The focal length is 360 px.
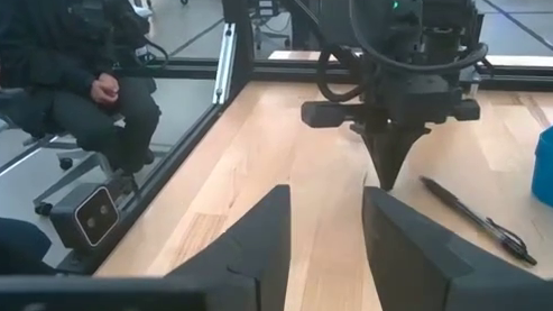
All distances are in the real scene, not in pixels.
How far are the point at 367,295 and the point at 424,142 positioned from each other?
0.261 meters

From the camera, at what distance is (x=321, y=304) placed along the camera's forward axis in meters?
0.288

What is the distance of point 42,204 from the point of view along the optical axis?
1.761m

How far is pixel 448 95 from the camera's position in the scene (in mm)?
307

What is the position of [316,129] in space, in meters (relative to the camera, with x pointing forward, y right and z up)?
(0.527, 0.059, 0.038)

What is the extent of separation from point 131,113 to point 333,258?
4.407 ft

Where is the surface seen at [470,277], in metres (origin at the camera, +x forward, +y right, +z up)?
(0.055, 0.030, -0.019)

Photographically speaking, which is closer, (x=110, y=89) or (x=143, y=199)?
(x=143, y=199)

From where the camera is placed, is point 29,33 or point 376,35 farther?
point 29,33

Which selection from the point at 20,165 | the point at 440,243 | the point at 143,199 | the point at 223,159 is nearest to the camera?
the point at 440,243

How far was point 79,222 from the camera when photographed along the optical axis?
12.86 inches

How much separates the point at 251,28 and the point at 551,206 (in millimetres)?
528

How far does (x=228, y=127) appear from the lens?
0.554 meters

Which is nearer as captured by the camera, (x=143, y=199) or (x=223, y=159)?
(x=143, y=199)

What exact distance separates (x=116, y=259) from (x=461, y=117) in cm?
37.1

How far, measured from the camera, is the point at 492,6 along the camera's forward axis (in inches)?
161.48

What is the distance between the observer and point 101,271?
0.336 m

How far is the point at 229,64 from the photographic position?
2.114ft

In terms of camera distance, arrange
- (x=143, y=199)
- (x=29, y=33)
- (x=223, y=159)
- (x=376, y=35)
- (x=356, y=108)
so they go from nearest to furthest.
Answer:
(x=376, y=35)
(x=356, y=108)
(x=143, y=199)
(x=223, y=159)
(x=29, y=33)

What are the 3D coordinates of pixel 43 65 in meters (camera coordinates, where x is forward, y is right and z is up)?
(1.345, -0.844, 0.326)

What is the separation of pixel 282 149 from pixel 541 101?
0.426 metres

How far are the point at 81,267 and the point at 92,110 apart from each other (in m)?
1.216

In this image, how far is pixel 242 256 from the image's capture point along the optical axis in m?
0.063
